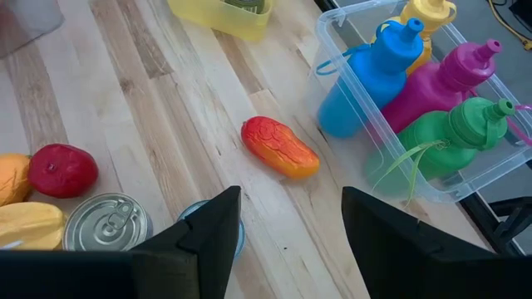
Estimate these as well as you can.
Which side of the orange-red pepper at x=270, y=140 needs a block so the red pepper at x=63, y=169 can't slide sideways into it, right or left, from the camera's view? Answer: Left.
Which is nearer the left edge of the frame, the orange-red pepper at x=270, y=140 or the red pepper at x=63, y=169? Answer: The red pepper.
